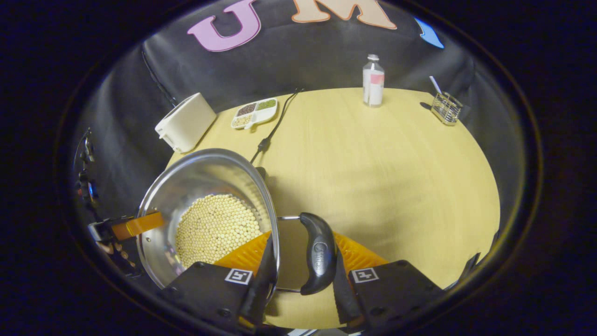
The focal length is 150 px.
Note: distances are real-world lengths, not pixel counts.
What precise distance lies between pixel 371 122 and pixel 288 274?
0.420 metres

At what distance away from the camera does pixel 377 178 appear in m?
0.258

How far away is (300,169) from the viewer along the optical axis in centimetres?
30.6

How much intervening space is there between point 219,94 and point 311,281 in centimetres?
70.4

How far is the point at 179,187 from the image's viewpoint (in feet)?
0.659

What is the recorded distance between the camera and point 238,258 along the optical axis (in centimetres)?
8.5

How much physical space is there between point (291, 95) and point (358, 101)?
0.240 metres

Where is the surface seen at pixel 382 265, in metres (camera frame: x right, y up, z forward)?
(0.050, -0.063, 0.063)

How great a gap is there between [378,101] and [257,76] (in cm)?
43.2

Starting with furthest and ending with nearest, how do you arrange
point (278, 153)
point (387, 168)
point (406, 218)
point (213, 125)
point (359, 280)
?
point (213, 125)
point (278, 153)
point (387, 168)
point (406, 218)
point (359, 280)

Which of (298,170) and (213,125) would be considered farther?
(213,125)

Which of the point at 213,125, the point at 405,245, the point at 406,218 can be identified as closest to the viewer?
the point at 405,245

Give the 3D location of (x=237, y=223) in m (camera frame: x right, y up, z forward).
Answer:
(-0.086, -0.081, 0.187)

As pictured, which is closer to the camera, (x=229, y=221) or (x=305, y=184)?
(x=229, y=221)

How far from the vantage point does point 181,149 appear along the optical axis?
1.295 ft

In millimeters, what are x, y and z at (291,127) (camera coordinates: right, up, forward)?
(-18, 137, 389)

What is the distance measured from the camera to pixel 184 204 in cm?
21.3

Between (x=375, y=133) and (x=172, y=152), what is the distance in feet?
2.464

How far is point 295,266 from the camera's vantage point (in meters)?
0.194

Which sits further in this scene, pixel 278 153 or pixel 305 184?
pixel 278 153

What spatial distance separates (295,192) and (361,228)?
14.0cm

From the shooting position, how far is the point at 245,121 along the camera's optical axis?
432 millimetres

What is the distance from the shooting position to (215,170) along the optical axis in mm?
193
